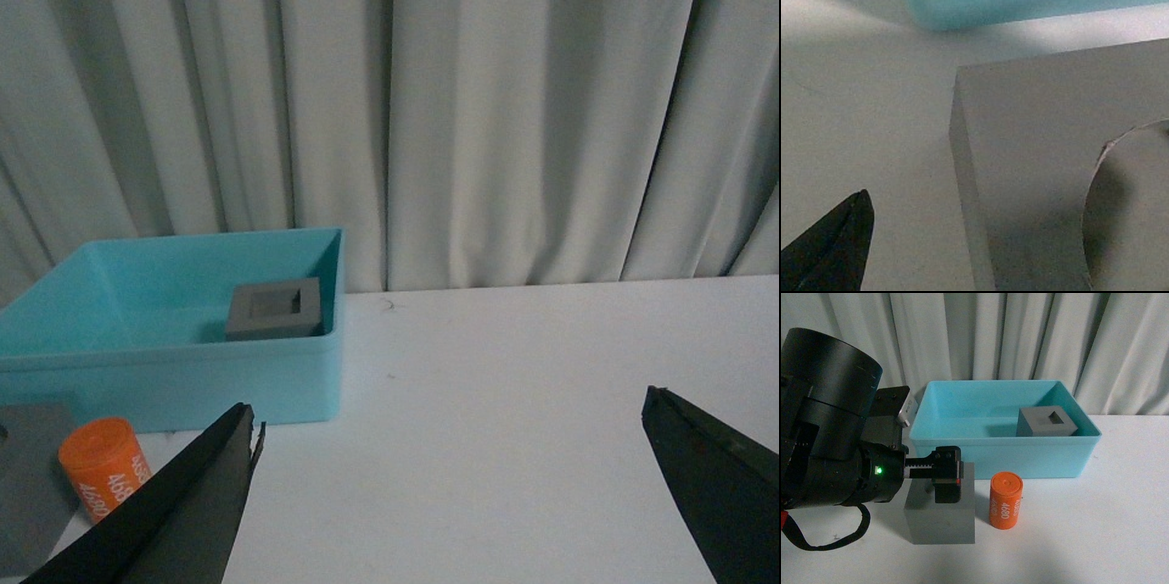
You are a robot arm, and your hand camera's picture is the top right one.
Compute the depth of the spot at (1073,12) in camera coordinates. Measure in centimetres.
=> 19.4 cm
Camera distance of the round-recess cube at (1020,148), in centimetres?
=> 10.5 cm
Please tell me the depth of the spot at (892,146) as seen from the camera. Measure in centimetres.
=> 18.5 cm
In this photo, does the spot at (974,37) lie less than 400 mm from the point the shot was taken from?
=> Yes
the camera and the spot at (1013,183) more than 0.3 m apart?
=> No
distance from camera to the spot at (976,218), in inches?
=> 4.7 in
